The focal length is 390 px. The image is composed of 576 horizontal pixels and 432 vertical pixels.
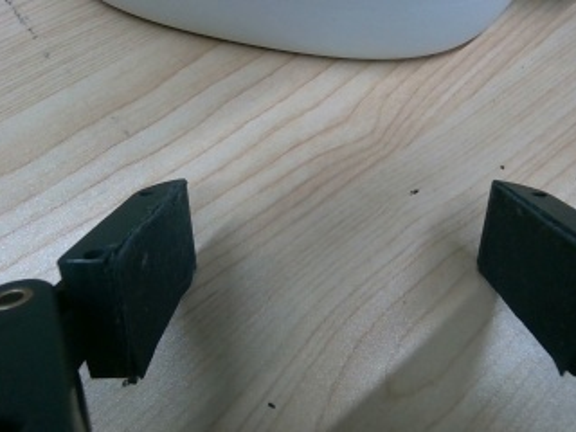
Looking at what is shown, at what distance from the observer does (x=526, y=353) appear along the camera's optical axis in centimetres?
9.0

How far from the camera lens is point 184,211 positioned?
0.303ft

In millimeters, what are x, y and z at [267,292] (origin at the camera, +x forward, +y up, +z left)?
(99, -19, 5)

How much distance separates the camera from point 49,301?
0.065m

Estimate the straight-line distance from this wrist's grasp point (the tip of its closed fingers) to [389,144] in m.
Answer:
0.031

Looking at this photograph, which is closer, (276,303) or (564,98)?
(276,303)

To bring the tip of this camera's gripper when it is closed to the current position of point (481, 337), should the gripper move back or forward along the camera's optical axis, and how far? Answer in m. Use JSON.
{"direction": "back", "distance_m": 0.020}

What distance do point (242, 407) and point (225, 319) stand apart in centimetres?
2.0

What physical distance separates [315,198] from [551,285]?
6.0 cm

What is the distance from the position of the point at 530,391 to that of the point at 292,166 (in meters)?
0.082

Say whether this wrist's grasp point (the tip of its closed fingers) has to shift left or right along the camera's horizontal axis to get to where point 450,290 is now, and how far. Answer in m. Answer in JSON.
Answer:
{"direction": "right", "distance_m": 0.025}

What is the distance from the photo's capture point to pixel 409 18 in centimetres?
11.4

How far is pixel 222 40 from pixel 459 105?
0.083 metres

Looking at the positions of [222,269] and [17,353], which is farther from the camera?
[222,269]

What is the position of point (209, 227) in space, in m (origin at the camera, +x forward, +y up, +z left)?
(0.107, -0.003, 0.021)

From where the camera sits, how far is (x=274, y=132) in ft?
0.392

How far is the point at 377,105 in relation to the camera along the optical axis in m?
0.122

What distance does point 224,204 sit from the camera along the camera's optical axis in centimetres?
11.0

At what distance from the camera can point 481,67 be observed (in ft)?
0.419

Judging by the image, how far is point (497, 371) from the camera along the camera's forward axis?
0.291 ft

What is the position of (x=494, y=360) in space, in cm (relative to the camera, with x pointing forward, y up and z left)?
(9.0, -3.5, -4.9)

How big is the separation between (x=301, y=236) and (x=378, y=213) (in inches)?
0.89

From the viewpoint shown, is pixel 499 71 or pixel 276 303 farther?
pixel 499 71

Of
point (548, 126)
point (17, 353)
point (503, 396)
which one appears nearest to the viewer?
point (17, 353)

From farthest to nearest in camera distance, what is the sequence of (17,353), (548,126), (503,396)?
(548,126)
(503,396)
(17,353)

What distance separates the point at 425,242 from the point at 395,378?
1.41 inches

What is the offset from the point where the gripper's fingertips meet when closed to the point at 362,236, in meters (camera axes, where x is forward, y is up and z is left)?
(-0.007, 0.001, -0.003)
